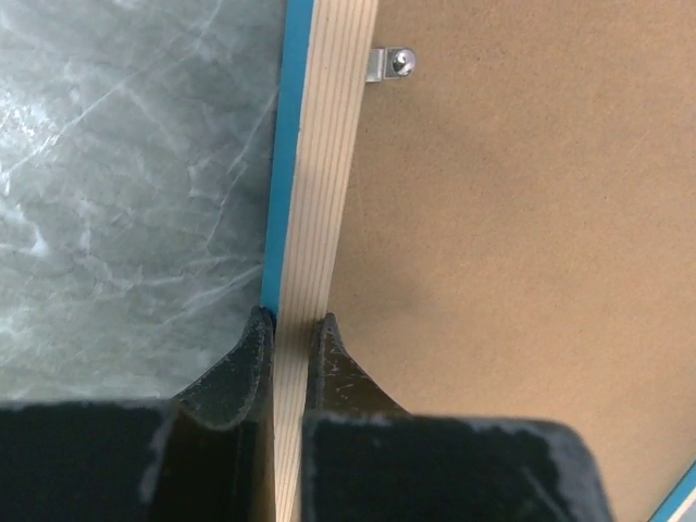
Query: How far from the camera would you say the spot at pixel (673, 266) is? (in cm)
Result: Approx. 20.0 cm.
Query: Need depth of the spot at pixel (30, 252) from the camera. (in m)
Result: Approx. 0.126 m.
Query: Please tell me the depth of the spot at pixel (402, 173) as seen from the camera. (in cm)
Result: Approx. 13.7 cm.
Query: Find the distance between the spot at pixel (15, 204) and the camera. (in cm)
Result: Approx. 11.8 cm.
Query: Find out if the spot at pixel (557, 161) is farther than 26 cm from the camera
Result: Nope.
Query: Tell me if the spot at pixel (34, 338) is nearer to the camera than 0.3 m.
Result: Yep.
